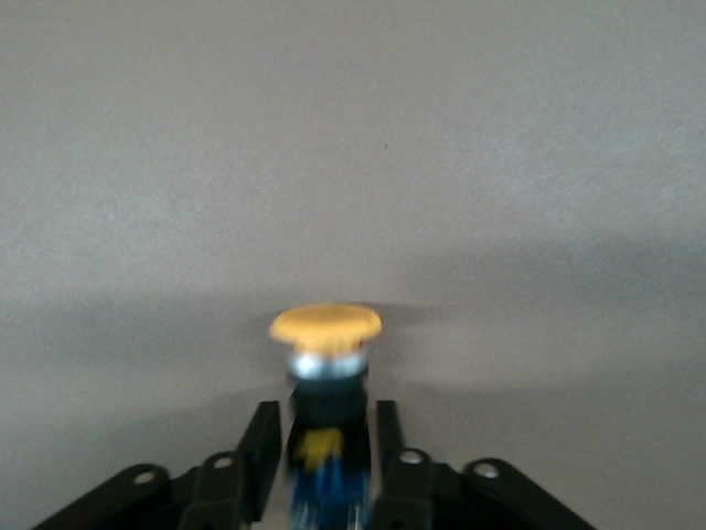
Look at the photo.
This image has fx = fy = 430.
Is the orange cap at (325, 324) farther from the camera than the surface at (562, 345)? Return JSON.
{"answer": false}
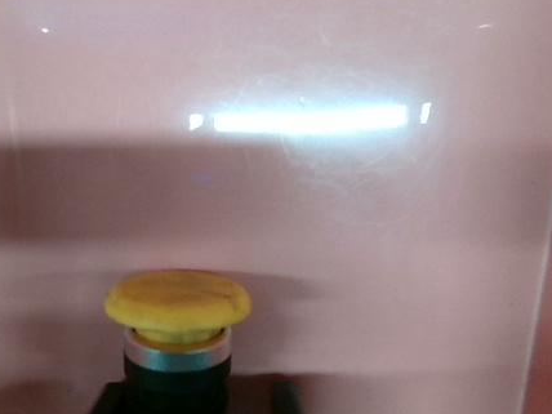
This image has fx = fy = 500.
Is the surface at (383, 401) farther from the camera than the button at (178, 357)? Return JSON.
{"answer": true}
